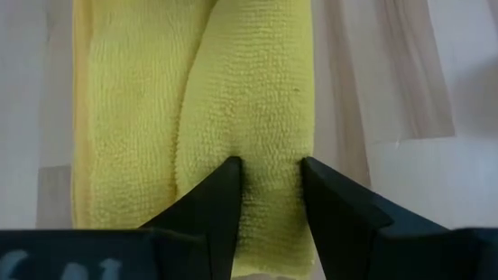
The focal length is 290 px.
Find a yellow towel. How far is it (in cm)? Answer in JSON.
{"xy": [195, 88], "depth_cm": 11.3}
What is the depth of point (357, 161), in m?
0.129
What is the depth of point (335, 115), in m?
0.131
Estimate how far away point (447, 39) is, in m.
0.137
